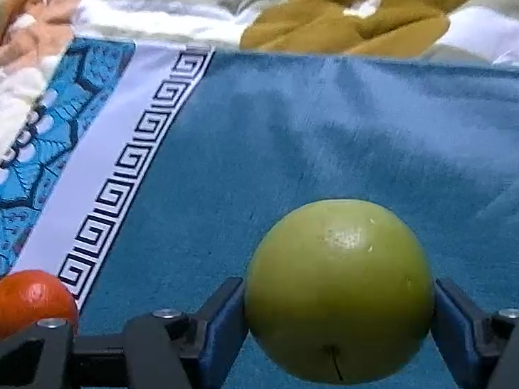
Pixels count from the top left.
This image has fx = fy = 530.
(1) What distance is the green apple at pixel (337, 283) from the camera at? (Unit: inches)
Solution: ~4.5 inches
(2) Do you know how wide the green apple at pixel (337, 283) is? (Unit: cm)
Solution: ~4.4 centimeters
